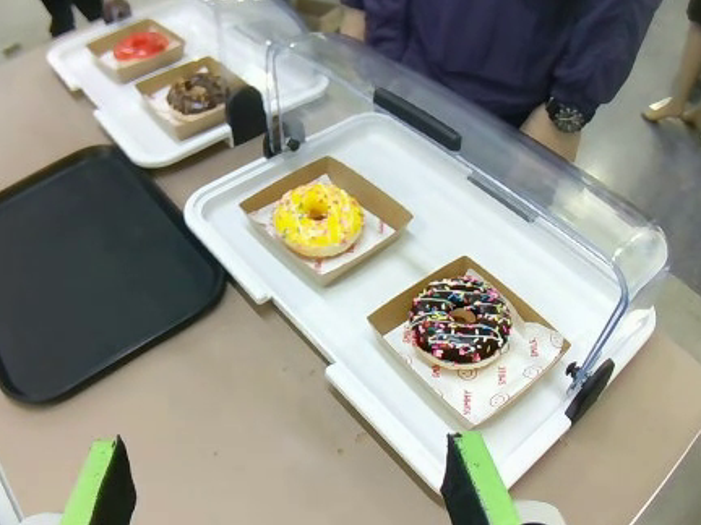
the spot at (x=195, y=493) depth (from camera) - 17.5 in
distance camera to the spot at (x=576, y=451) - 18.5 in
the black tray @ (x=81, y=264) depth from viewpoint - 24.0 in
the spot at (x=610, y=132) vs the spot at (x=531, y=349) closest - the spot at (x=531, y=349)
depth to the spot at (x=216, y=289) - 22.6 in
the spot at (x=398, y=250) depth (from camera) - 24.4 in
